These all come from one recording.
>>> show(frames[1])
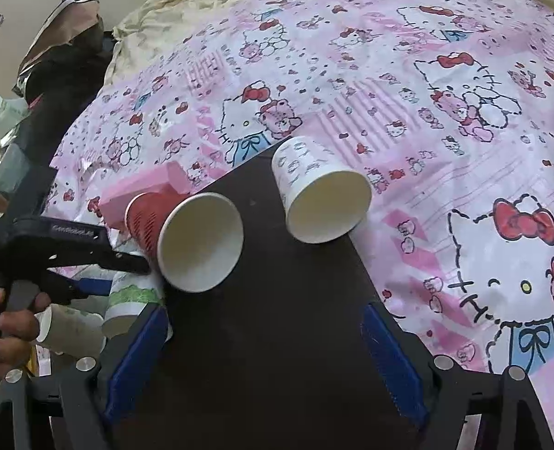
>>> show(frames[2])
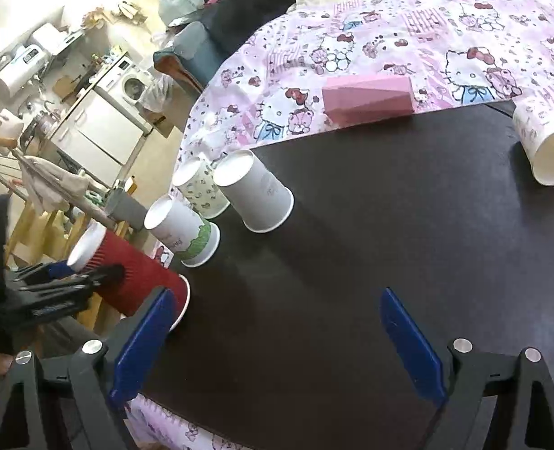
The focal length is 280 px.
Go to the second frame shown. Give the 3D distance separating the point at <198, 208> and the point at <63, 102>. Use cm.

304.4 centimetres

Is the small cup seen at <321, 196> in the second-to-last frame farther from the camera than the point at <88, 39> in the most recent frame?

no

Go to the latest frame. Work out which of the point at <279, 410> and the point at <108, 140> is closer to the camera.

the point at <279, 410>

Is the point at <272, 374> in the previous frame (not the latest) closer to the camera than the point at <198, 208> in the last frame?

yes

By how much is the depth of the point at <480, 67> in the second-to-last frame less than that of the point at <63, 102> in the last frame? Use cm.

188.3 centimetres

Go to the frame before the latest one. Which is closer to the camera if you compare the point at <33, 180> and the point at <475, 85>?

the point at <33, 180>

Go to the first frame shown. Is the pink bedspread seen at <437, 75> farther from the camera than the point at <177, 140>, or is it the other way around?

the point at <177, 140>

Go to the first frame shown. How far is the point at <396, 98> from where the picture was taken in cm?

25.3 centimetres

